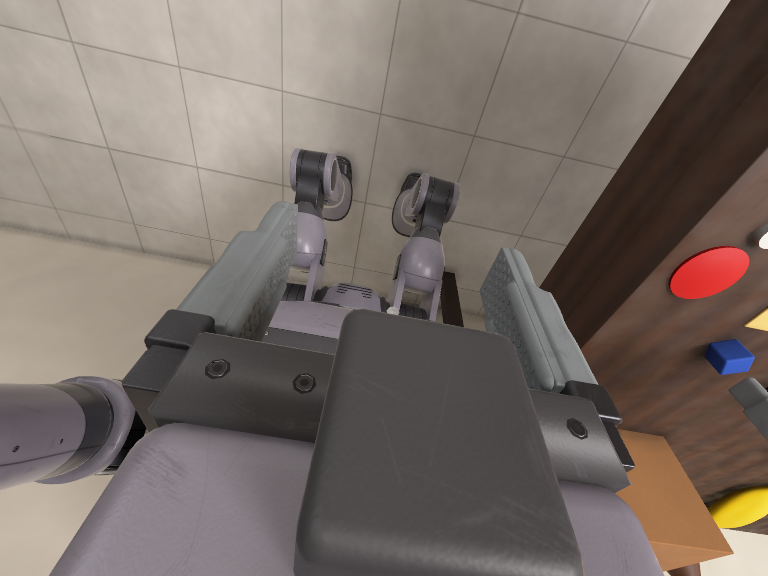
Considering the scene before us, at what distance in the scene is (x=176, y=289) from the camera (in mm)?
1398

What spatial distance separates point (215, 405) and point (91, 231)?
194.1cm

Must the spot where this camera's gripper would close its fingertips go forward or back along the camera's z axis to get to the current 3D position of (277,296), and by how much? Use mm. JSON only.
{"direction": "back", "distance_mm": 26}

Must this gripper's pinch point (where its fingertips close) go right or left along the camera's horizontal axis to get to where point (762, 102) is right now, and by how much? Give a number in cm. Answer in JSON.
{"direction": "right", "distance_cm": 35.4}

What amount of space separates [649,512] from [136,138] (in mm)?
1751

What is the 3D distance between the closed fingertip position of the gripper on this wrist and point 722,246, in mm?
425

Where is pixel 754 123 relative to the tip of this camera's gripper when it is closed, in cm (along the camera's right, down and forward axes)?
(35.0, -14.0, 15.3)

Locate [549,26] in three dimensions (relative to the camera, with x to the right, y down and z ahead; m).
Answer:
(0.471, -0.745, 0.921)

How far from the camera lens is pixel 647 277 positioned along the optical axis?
1.297ft

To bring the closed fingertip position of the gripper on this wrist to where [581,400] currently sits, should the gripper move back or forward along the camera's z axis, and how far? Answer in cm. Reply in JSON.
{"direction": "back", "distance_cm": 7.9}

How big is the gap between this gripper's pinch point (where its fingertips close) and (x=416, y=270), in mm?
616

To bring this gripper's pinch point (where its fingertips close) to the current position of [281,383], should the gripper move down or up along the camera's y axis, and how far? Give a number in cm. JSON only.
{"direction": "down", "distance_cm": 3.8}

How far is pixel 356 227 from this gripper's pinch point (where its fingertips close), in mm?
1247

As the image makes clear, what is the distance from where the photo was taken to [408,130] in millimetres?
1119

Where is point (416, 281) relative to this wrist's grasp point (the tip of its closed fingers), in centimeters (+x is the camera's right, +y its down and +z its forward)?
(7.2, 0.3, 62.0)

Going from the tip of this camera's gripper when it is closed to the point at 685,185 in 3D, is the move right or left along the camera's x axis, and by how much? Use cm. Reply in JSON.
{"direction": "right", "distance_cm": 33.7}

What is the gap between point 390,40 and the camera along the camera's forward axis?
0.964m

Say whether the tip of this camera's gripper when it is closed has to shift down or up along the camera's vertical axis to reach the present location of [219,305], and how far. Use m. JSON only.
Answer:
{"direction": "down", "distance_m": 0.023}

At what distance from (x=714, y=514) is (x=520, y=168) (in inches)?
43.25

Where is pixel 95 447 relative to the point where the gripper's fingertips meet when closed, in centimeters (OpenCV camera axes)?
(-27.9, 16.9, 15.0)
